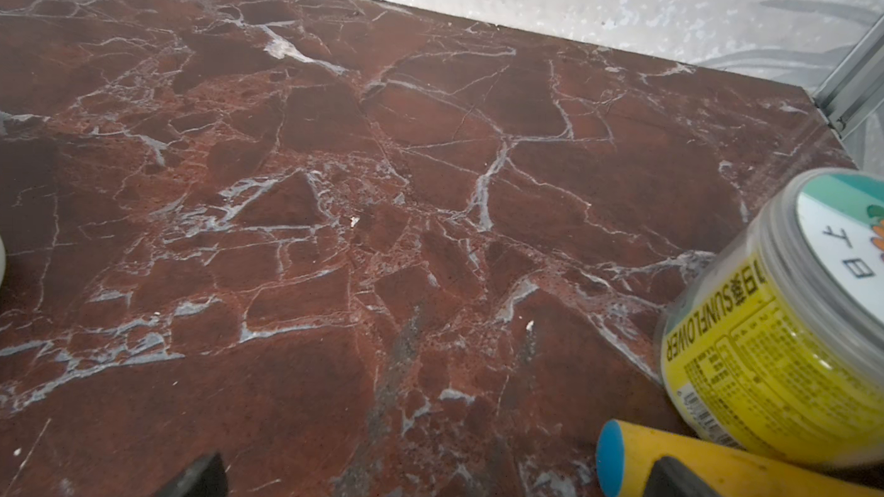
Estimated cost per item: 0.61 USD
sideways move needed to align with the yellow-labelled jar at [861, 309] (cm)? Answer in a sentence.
Lining my fingers up with the yellow-labelled jar at [861, 309] takes a sideways move of 12.1 centimetres to the right.
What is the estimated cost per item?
The estimated cost per item is 0.61 USD.
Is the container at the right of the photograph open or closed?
Closed
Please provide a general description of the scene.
The photograph shows a reddish-brown, stone-like surface crossed by pale grey and white veins. A clear container with a printed label stands at the right, and a cylindrical object with a blue end lies in front of it. A pale wall or panel and a metallic frame are visible at the top right.
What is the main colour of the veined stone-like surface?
Reddish brown
